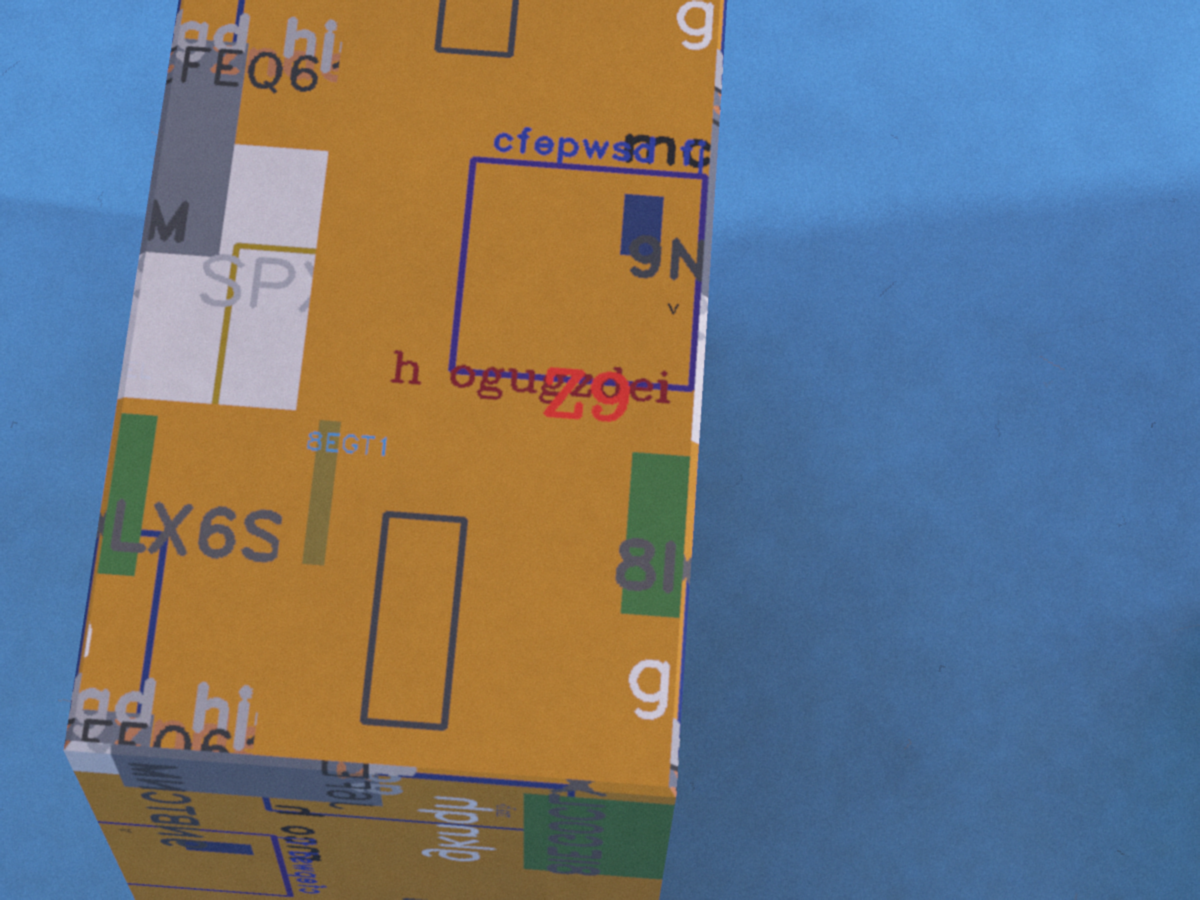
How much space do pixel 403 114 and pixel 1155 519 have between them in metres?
0.248

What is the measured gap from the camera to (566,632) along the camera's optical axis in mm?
291

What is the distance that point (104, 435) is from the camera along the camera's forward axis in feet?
1.728

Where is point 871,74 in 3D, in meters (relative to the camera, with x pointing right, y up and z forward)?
(0.053, 0.073, 0.561)

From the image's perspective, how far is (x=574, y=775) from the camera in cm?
28.5

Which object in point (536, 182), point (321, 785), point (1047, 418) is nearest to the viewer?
point (321, 785)

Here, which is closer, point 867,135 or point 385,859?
point 385,859

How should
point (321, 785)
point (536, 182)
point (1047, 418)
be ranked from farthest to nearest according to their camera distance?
point (1047, 418)
point (536, 182)
point (321, 785)

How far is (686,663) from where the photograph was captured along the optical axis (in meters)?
0.512

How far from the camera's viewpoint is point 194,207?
30.9cm

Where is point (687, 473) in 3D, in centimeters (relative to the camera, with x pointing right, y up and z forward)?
(0.9, -0.2, 29.8)

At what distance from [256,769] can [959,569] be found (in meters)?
0.254

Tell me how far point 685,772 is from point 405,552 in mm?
218

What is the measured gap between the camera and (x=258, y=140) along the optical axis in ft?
1.026

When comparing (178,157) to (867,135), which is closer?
(178,157)

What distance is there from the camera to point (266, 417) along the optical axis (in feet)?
0.983

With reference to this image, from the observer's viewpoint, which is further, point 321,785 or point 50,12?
point 50,12

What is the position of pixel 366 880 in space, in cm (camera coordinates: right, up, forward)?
(-2.6, -4.8, 32.3)

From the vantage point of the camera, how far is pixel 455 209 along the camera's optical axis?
0.310 metres

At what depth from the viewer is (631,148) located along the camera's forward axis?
0.313 metres

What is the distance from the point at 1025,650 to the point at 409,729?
24.7 centimetres
